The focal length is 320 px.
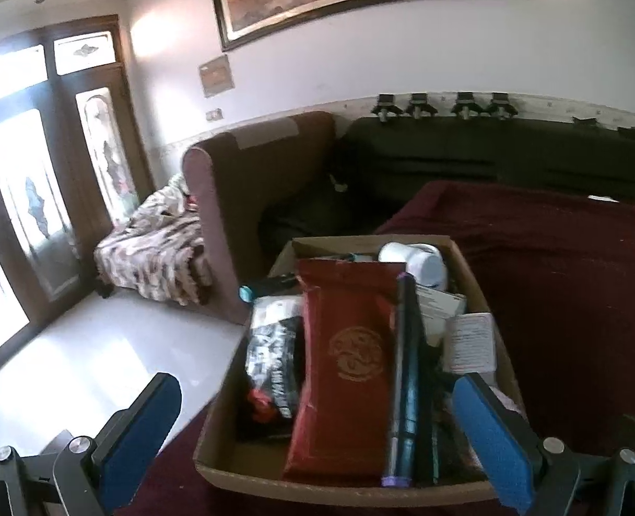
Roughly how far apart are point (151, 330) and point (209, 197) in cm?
95.7

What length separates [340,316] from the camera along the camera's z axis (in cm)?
20.7

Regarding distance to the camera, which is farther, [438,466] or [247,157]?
[247,157]

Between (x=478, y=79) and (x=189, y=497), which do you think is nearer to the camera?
(x=189, y=497)

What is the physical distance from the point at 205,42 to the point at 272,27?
63.7 centimetres

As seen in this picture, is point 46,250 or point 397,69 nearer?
point 397,69

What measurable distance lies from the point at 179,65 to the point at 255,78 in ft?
2.74

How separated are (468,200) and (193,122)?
96.14 inches

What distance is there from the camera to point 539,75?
44.01 inches

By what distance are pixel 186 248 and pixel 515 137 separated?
168.7cm

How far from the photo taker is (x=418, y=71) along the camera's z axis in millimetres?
1439

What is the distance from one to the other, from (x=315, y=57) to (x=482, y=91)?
3.219 ft

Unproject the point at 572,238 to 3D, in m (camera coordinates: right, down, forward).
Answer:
(0.401, -0.040, 0.386)

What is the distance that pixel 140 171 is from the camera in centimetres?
271.1

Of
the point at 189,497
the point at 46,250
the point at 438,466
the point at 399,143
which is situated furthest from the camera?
the point at 46,250

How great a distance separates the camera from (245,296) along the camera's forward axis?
0.912ft

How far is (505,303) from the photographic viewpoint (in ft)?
0.97

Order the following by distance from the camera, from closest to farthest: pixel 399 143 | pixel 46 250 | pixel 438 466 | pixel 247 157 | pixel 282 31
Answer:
pixel 438 466, pixel 247 157, pixel 399 143, pixel 282 31, pixel 46 250

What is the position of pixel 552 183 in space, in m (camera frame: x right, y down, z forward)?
(1.056, -0.360, 1.131)

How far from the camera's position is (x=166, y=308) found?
72.33 inches

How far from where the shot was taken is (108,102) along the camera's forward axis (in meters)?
2.26

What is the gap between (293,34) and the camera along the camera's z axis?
1.64 m

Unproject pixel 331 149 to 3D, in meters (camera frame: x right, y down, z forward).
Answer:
(0.078, -0.609, 1.725)
